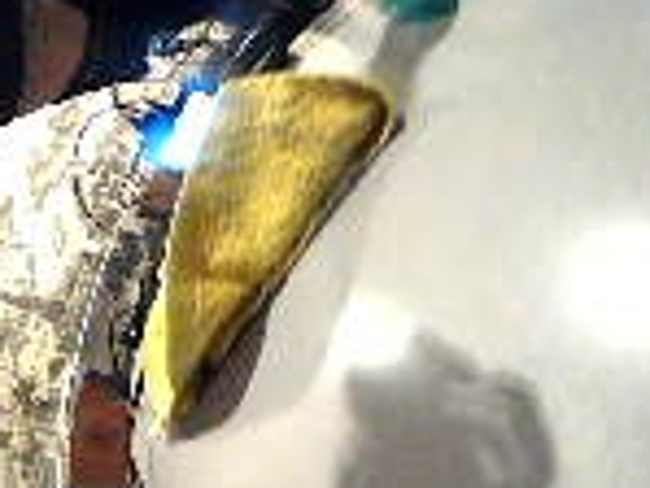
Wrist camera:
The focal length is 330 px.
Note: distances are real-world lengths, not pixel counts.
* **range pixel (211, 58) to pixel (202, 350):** 489mm
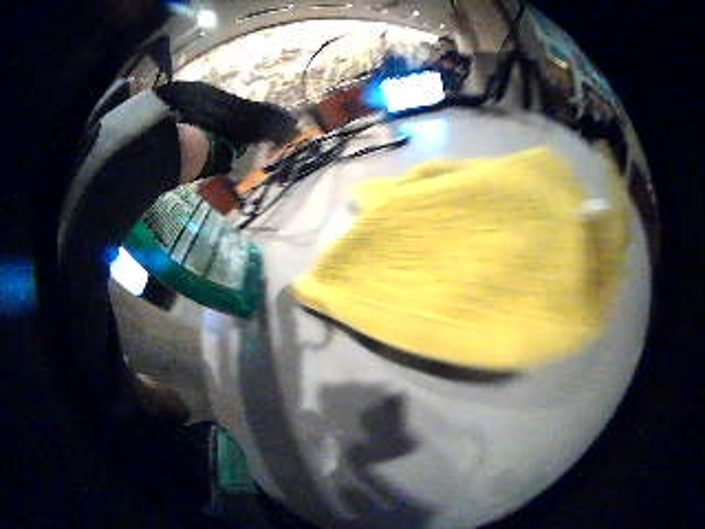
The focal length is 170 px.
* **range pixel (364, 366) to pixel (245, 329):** 113mm
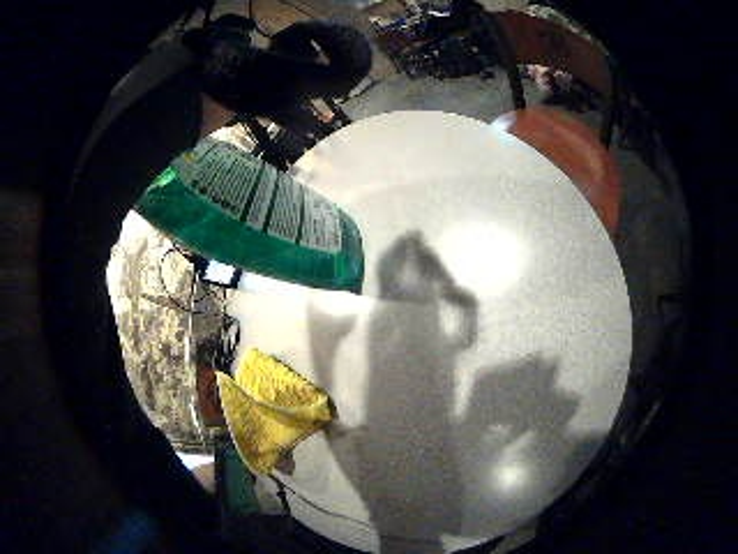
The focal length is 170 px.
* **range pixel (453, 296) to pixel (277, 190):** 108mm
